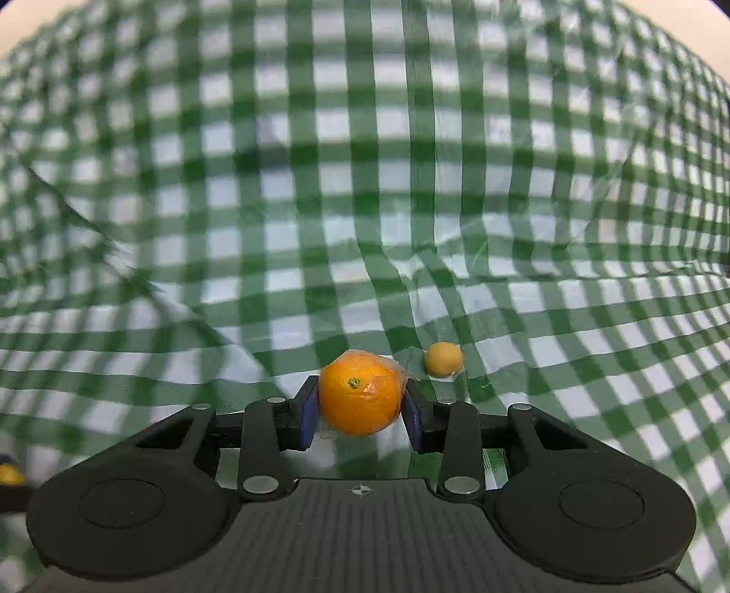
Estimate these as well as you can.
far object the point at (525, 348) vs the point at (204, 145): the point at (204, 145)
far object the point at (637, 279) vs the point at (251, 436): the point at (637, 279)
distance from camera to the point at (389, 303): 293 millimeters
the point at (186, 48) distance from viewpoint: 254 millimeters
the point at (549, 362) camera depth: 248 millimeters
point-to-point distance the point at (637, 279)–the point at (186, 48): 588 millimeters
